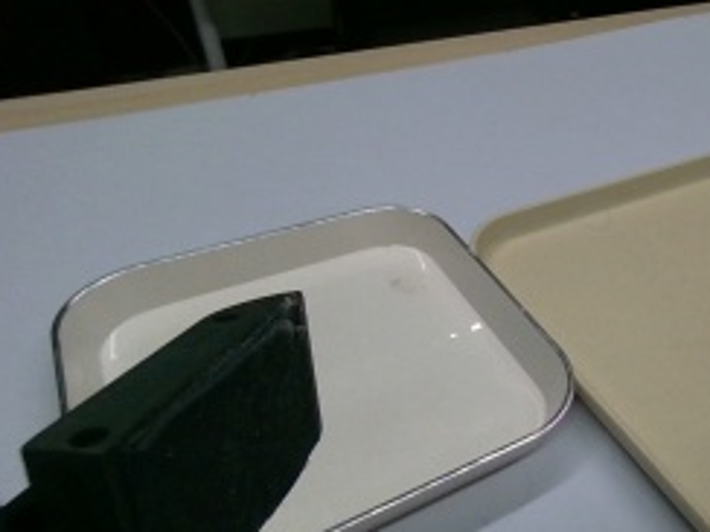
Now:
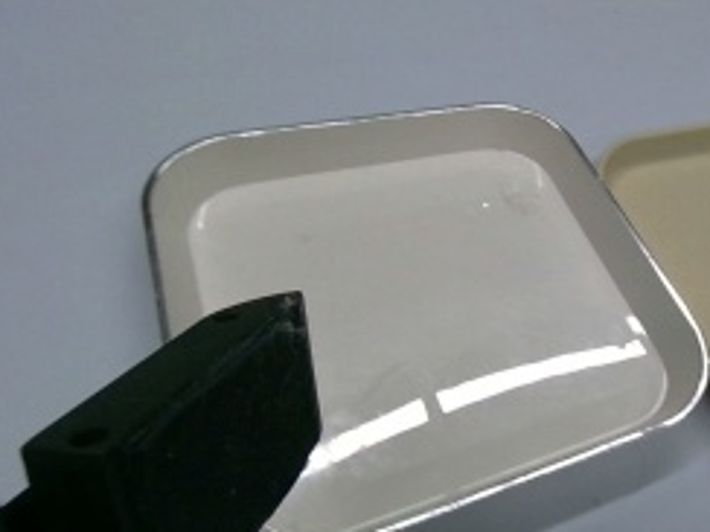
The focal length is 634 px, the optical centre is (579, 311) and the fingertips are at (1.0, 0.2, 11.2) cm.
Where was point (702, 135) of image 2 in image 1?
[567, 203]
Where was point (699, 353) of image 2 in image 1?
[566, 373]
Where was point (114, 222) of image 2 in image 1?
[25, 354]
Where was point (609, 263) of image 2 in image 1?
[488, 318]
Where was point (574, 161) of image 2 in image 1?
[448, 241]
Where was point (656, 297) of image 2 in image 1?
[526, 336]
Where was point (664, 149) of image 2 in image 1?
[534, 221]
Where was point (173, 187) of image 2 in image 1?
[83, 317]
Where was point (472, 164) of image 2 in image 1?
[361, 261]
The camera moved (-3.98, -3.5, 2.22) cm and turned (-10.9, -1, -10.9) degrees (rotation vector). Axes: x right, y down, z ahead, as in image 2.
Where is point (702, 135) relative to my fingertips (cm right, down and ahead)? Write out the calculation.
Same point in image 1: (567, 203)
Lens distortion: small
Corrected for the turn = (567, 203) rotated by (10.9, 1, 10.9) degrees = (611, 75)
Disparity in x = 611 − 702 = -91 px
Pixels from centre = 611 − 579 = 32 px
Depth = (focal length × move right − pixels from centre × move ahead) / disparity = (634 × (-3.98) − 32 × 2.22) / (-91) = (-2523.32 − 71.04) / (-91) = -2594.36 / (-91) = 28.5 cm
Right of the camera = (x − centre x) × depth / focal length = (702 − 579) × 28.5 / 634 = 5.5 cm
Down from the camera = (y − centre y) × depth / focal length = (135 − 311) × 28.5 / 634 = -7.9 cm
Offset = (right, down, depth) − fingertips = (5.5, -7.9, 28.5) − (1.0, 0.2, 11.2) = (4.5, -8.1, 17.3) cm
Would the fingertips close on that exact spot? no
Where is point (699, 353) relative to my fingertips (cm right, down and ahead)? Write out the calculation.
Same point in image 1: (566, 373)
Lens distortion: small
Corrected for the turn = (566, 373) rotated by (10.9, 1, 10.9) degrees = (577, 250)
Disparity in x = 577 − 699 = -122 px
Pixels from centre = 577 − 579 = -2 px
Depth = (focal length × move right − pixels from centre × move ahead) / disparity = (634 × (-3.98) − (-2) × 2.22) / (-122) = (-2523.32 − (-4.44)) / (-122) = -2518.88 / (-122) = 20.6 cm
Right of the camera = (x − centre x) × depth / focal length = (699 − 579) × 20.6 / 634 = 3.9 cm
Down from the camera = (y − centre y) × depth / focal length = (353 − 311) × 20.6 / 634 = 1.4 cm
Offset = (right, down, depth) − fingertips = (3.9, 1.4, 20.6) − (1.0, 0.2, 11.2) = (2.9, 1.2, 9.4) cm
Would the fingertips close on that exact spot? no
